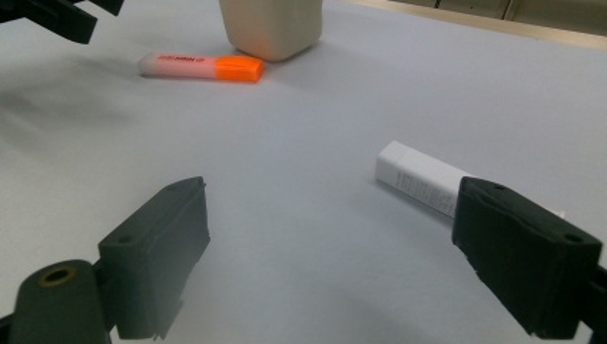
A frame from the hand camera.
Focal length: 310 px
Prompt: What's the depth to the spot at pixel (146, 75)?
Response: roughly 29.9 centimeters

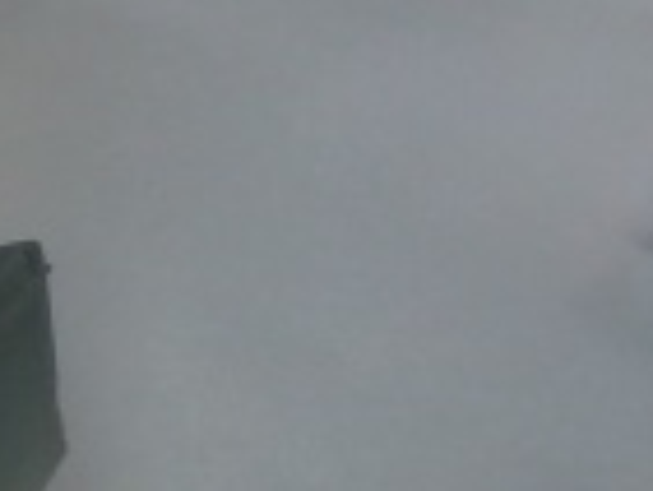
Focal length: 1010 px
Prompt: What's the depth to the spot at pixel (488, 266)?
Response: roughly 18.4 centimeters

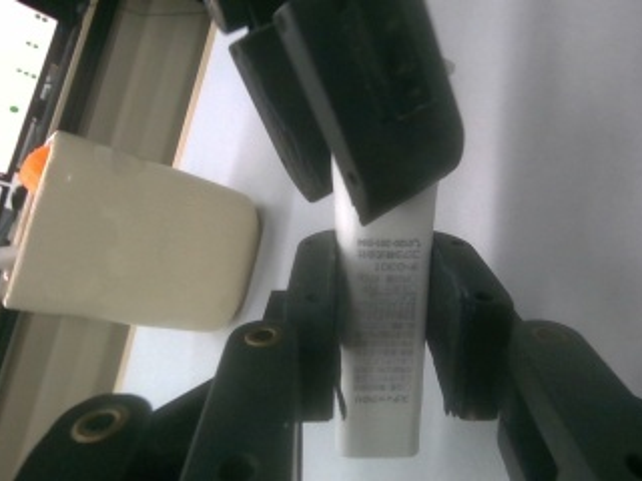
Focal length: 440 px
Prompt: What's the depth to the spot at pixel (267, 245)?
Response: roughly 24.2 centimeters

